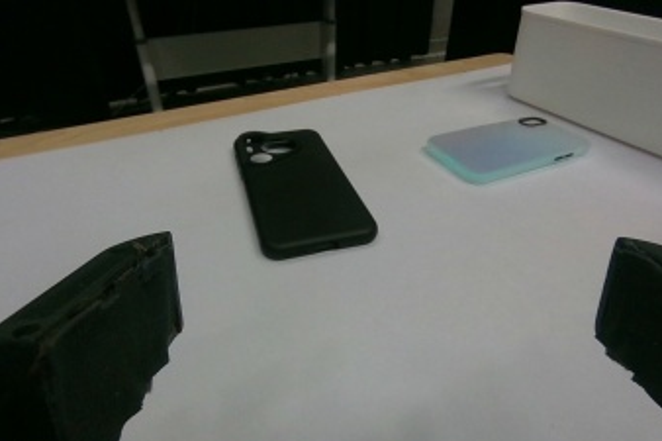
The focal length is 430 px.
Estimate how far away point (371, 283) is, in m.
0.253
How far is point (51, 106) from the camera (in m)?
1.561
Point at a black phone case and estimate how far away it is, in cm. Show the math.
Pixel: (302, 193)
Endpoints: (250, 204), (346, 176)
Apparent span = √((346 - 250)² + (204 - 176)²) = 100 px
Actual span ≈ 7.7 cm
Depth = focal length × actual span / apparent span = 430 × 7.7 / 100 = 33.1 cm
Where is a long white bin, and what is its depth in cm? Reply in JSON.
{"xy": [645, 83], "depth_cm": 37.7}
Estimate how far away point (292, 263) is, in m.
0.264
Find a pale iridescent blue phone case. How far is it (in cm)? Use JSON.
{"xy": [506, 149], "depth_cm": 37.7}
